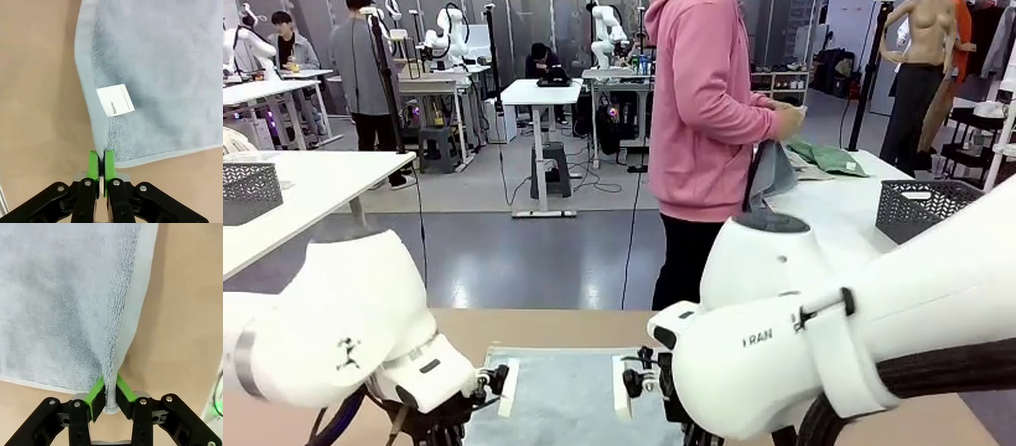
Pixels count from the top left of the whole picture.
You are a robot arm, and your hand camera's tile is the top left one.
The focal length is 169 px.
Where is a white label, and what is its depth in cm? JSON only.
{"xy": [115, 100], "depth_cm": 18.0}
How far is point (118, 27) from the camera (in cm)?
16.8
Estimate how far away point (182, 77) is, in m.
0.192
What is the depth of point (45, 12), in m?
0.157
